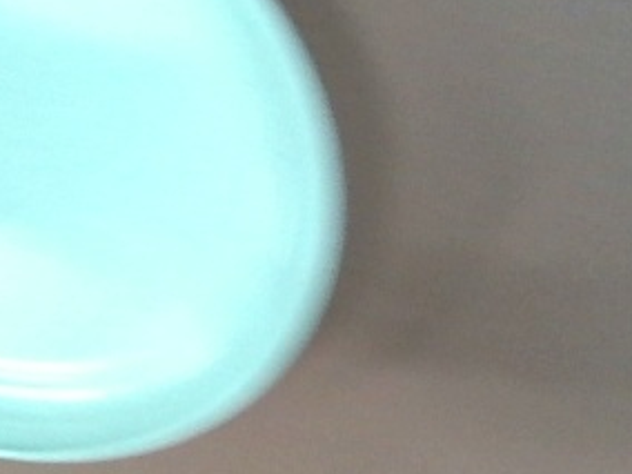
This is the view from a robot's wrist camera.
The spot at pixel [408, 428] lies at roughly 291 millimeters from the camera.
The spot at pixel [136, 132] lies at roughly 228 millimeters from the camera.
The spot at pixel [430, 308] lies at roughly 262 millimeters from the camera.
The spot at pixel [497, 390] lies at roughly 280 millimeters from the camera.
